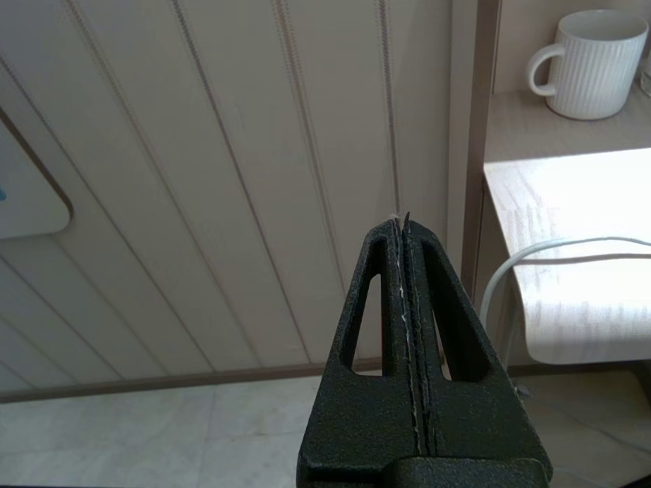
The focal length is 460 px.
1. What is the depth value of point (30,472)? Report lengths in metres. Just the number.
1.104
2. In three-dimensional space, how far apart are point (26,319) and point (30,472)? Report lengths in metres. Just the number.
0.394
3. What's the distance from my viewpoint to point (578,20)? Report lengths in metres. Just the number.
0.496
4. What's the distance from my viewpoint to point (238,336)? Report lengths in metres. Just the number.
1.031
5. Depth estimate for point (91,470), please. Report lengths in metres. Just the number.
1.068
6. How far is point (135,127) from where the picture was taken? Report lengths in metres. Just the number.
0.669
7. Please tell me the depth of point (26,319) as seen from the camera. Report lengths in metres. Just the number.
0.993
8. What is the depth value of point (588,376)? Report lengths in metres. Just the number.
1.000
